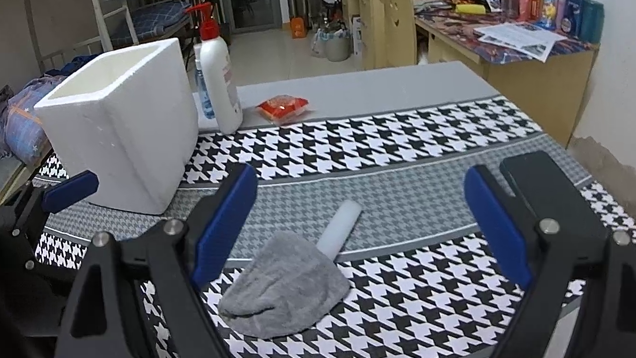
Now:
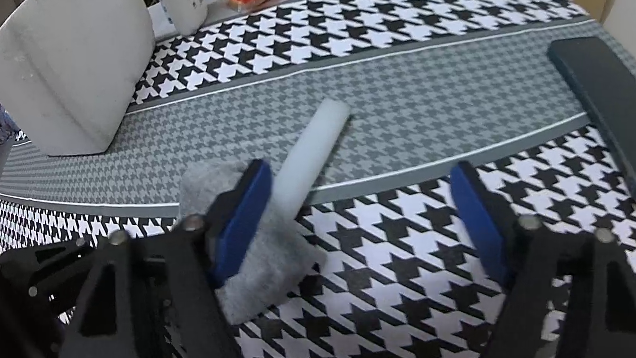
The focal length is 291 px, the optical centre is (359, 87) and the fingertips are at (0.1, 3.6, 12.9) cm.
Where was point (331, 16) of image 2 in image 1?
[345, 138]
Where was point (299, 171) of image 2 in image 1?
[331, 242]
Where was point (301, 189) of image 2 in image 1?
[333, 252]
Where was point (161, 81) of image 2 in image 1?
[209, 169]
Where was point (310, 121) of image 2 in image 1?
[335, 213]
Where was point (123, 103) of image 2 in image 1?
[177, 180]
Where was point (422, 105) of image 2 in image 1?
[408, 205]
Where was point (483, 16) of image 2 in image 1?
[456, 141]
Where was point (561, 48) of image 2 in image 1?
[510, 163]
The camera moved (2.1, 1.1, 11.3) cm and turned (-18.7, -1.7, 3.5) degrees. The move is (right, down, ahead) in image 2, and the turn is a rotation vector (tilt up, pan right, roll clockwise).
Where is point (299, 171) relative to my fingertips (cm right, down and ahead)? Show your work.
Match in image 1: (331, 242)
Lens distortion: noticeable, but triangulation still works here
Without the rotation = (331, 242) rotated by (18.7, 1.7, -3.5) degrees = (348, 136)
Disparity in x = 348 - 299 = 49 px
Pixels from centre = 348 - 359 = -11 px
Depth = (focal length * move right - pixels from centre * move ahead) / disparity = (291 * 2.1 - (-11) * 11.3) / 49 = (611.1 - (-124.3)) / 49 = 735.4 / 49 = 15.0 cm
Right of the camera: about -3.2 cm
Down from the camera: about 4.5 cm
From the fingertips = (right, down, depth) - fingertips = (-3.2, 4.5, 15.0) - (0.1, 3.6, 12.9) = (-3.3, 0.9, 2.1) cm
Would the fingertips close on that exact spot? no
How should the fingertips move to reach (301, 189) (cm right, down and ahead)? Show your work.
Match in image 1: (333, 252)
Lens distortion: noticeable, but triangulation still works here
Without the rotation = (333, 252) rotated by (18.7, 1.7, -3.5) degrees = (350, 144)
Disparity in x = 350 - 301 = 49 px
Pixels from centre = 350 - 359 = -9 px
Depth = (focal length * move right - pixels from centre * move ahead) / disparity = (291 * 2.1 - (-9) * 11.3) / 49 = (611.1 - (-101.7)) / 49 = 712.8 / 49 = 14.5 cm
Right of the camera: about -3.1 cm
Down from the camera: about 5.4 cm
From the fingertips = (right, down, depth) - fingertips = (-3.1, 5.4, 14.5) - (0.1, 3.6, 12.9) = (-3.2, 1.8, 1.6) cm
Would the fingertips close on that exact spot? no
